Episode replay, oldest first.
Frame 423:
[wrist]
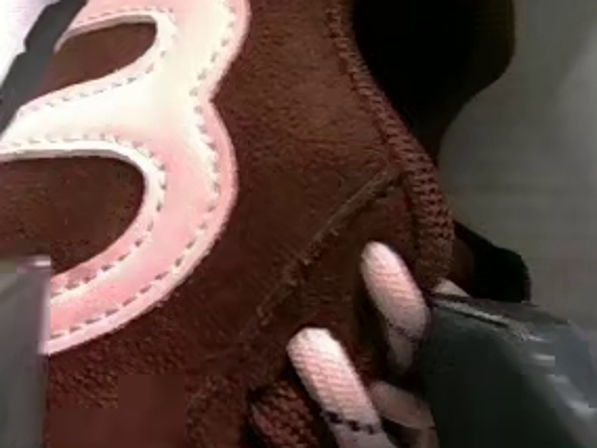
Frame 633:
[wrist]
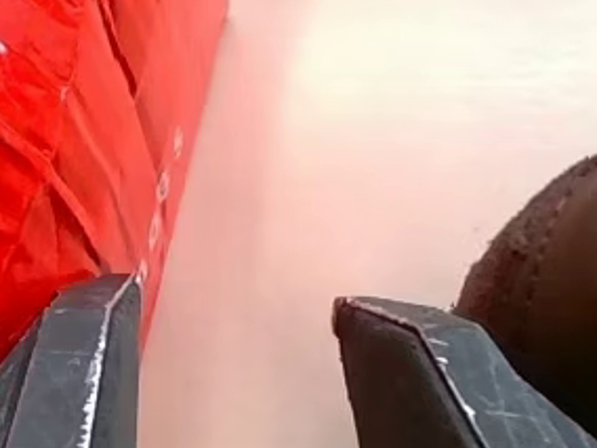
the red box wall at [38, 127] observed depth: 9 cm
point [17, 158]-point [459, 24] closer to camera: Point [17, 158]
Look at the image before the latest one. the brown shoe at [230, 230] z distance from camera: 10 cm
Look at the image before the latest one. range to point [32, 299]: 10 cm
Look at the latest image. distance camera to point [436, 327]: 8 cm
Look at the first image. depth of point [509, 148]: 14 cm
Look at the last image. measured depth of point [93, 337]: 8 cm
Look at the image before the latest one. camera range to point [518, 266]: 12 cm
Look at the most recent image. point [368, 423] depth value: 9 cm
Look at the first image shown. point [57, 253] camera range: 11 cm
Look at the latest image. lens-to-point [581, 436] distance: 7 cm
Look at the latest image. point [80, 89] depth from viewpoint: 10 cm
